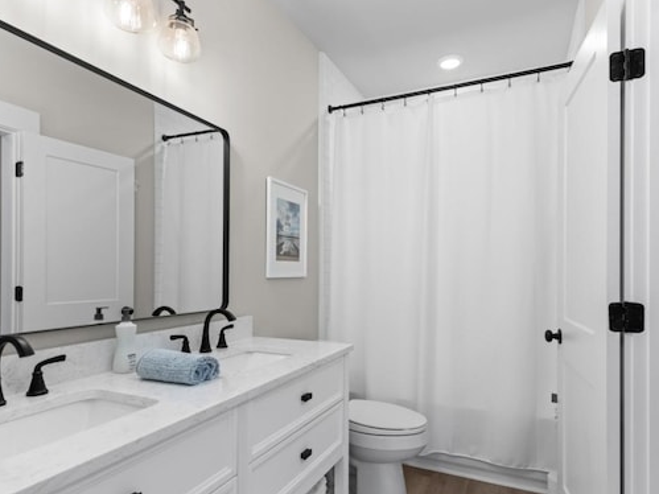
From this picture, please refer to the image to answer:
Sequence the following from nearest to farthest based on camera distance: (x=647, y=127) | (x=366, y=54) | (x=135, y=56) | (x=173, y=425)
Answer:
(x=173, y=425) → (x=647, y=127) → (x=135, y=56) → (x=366, y=54)

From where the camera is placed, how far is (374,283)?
258 centimetres

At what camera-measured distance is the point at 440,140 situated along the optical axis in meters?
2.44

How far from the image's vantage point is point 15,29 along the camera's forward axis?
1.12 metres

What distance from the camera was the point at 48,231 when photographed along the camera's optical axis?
1.19m

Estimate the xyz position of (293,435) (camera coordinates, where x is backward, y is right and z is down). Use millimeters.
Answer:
(-1346, -112, 597)

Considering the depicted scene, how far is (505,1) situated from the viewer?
2.24 metres

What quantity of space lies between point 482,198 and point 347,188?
0.81 m

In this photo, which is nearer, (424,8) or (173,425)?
(173,425)

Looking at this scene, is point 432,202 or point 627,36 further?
point 432,202

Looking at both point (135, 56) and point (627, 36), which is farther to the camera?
point (135, 56)

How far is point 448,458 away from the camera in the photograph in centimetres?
243

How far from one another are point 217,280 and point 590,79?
156 centimetres

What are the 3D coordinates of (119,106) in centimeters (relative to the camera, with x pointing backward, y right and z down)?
(-141, -69, -46)

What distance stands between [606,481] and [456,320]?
1.21 meters

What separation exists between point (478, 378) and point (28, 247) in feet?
6.92

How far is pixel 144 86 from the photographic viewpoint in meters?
1.51

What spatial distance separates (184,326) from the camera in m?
1.67

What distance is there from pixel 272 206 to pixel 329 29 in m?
1.17

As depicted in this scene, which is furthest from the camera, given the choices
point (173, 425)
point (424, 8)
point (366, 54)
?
point (366, 54)

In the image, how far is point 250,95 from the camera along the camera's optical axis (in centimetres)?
208

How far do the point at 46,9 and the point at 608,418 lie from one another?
193cm

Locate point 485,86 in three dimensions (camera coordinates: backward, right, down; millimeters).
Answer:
(-2382, 876, -900)
